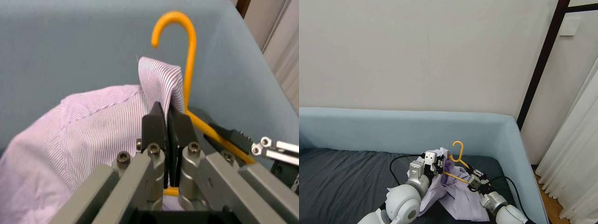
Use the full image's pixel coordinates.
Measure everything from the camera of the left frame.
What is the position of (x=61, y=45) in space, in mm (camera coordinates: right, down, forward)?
(-278, -162, 481)

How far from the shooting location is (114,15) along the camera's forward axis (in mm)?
494

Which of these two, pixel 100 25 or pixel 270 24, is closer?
pixel 100 25

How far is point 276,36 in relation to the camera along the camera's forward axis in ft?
2.88

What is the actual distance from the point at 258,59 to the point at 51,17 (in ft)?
2.23

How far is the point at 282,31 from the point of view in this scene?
849mm

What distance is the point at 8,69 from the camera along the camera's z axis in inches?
18.30

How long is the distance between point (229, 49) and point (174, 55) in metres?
0.21

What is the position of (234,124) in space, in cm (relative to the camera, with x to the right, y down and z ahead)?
(34.3, 3.5, 60.2)

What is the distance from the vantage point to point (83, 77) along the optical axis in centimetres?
54.8

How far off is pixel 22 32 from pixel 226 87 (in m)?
0.72

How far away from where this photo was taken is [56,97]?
549mm

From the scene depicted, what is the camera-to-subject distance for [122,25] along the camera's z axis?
514 mm

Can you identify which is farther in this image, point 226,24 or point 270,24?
point 270,24

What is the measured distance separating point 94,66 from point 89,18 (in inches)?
4.69

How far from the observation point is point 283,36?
0.85 metres
